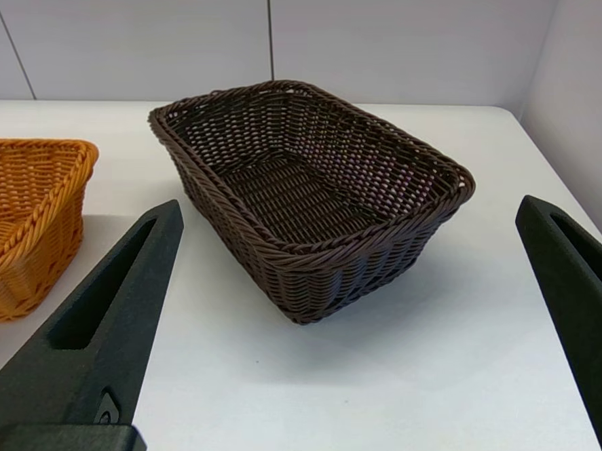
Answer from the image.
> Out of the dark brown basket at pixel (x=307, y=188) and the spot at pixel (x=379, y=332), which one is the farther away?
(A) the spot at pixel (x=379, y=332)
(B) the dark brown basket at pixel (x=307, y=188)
B
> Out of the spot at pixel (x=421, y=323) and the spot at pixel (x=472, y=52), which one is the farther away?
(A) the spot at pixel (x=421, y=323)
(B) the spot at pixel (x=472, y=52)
B
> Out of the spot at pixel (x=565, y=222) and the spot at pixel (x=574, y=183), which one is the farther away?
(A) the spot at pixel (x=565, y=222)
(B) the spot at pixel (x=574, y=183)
B
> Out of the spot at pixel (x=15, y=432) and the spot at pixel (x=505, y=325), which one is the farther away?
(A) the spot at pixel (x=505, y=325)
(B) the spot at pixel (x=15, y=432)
A
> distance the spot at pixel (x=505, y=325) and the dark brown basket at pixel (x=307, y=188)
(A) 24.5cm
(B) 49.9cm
A
